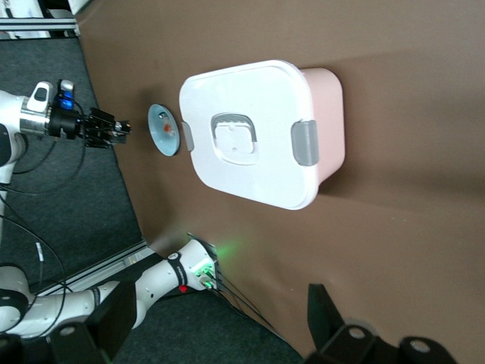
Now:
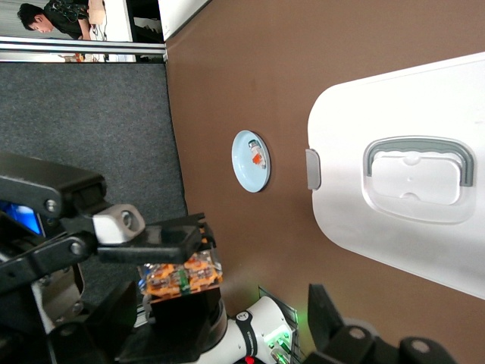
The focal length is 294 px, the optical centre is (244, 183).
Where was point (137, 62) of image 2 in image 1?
[48, 38]
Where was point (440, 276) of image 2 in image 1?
[255, 196]
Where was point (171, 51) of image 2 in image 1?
[82, 27]
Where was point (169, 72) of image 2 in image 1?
[83, 47]
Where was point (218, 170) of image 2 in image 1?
[142, 139]
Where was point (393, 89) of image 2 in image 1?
[216, 82]
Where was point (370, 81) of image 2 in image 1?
[205, 76]
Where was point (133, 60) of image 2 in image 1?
[44, 36]
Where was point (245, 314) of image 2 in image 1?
[175, 254]
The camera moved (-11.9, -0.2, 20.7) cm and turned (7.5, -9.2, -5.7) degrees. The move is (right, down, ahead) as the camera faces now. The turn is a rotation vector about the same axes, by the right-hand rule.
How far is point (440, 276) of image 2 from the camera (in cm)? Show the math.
In image 1: (255, 196)
Lens distortion: small
Without the rotation = (255, 196) rotated by (-7.5, 9.2, 5.7) degrees = (300, 239)
Shift in x = 300 - 440 = -140 px
Pixels from centre = 300 - 244 = 56 px
Depth = (focal length * move right - pixels from centre * move ahead) / shift = (294 * (-11.9) - 56 * 20.7) / (-140) = (-3498.6 - 1159.2) / (-140) = -4657.8 / (-140) = 33.3 cm
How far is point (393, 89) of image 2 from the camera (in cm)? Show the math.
In image 1: (216, 82)
Lens distortion: small
Without the rotation = (216, 82) rotated by (-7.5, 9.2, 5.7) degrees = (271, 124)
Shift in x = 271 - 393 = -122 px
Pixels from centre = 271 - 244 = 27 px
Depth = (focal length * move right - pixels from centre * move ahead) / shift = (294 * (-11.9) - 27 * 20.7) / (-122) = (-3498.6 - 558.9) / (-122) = -4057.5 / (-122) = 33.3 cm
